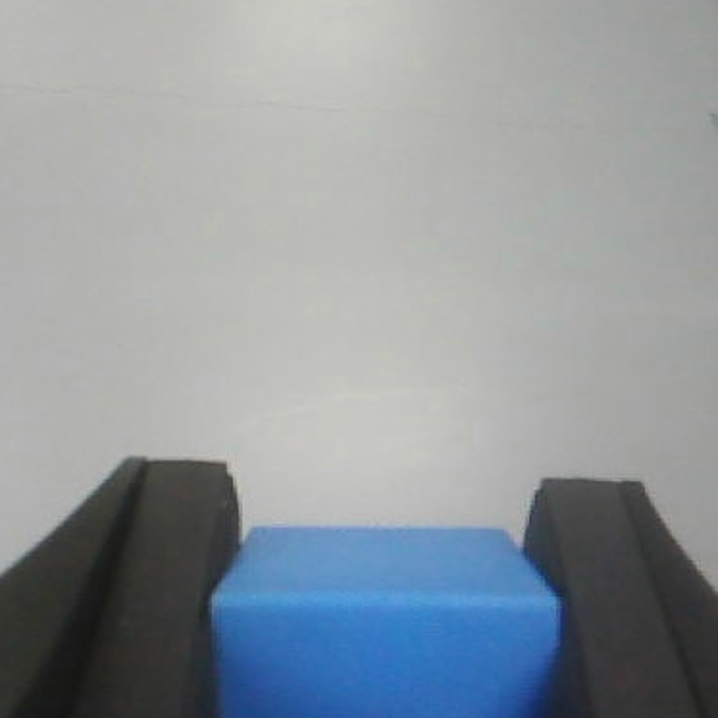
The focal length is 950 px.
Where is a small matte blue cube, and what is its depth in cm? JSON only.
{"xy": [385, 655], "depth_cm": 9.3}
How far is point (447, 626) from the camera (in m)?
0.09
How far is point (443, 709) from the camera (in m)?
0.09
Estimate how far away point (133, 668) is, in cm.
8.5
